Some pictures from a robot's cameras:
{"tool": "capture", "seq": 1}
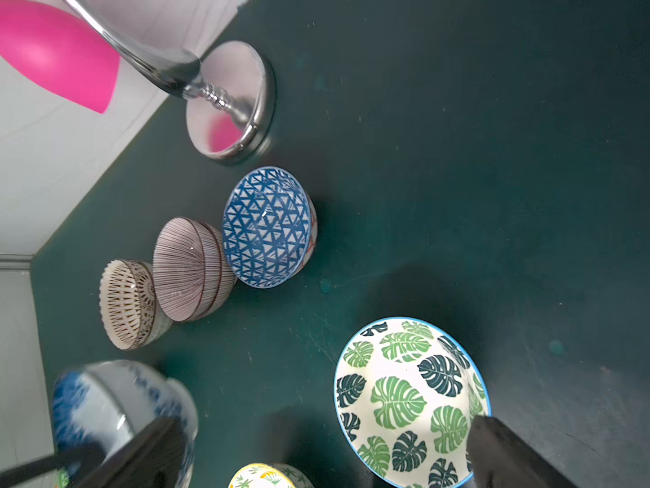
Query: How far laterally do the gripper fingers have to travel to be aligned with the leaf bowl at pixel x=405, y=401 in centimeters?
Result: 8.4 cm to the right
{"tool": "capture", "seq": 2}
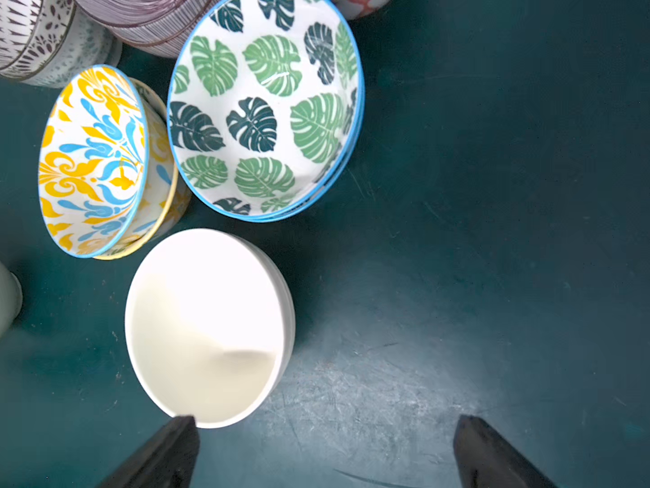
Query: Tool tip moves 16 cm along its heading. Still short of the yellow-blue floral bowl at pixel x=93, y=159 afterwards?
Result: yes
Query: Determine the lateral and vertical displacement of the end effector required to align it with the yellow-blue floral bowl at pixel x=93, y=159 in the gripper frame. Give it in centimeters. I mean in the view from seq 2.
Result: 18.6 cm to the left / 5.0 cm up
